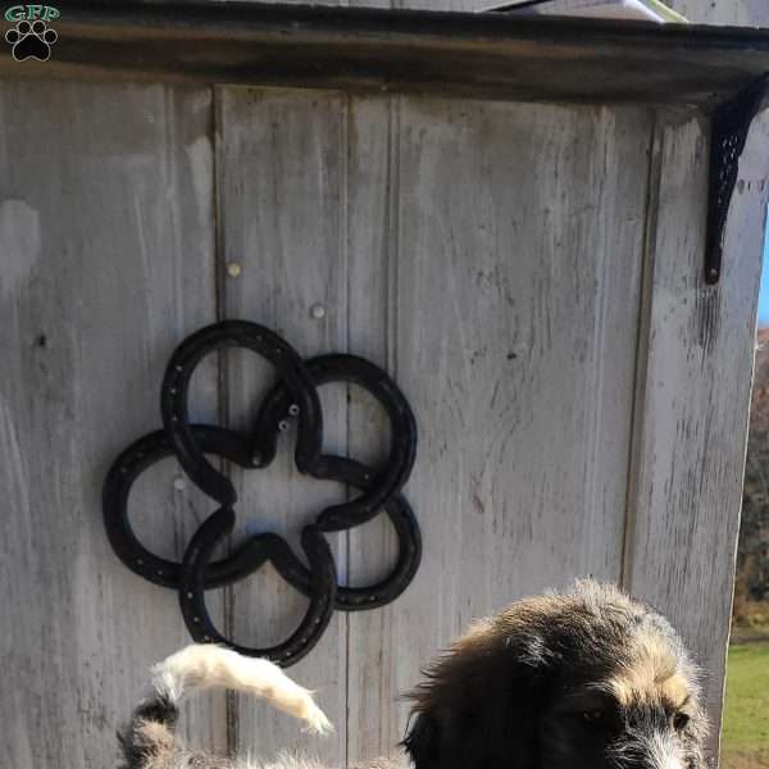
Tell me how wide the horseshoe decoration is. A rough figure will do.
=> about 1 ft
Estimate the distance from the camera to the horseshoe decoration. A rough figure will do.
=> about 4 ft
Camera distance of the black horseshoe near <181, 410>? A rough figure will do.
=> about 4 ft
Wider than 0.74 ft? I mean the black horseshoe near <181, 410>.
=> no
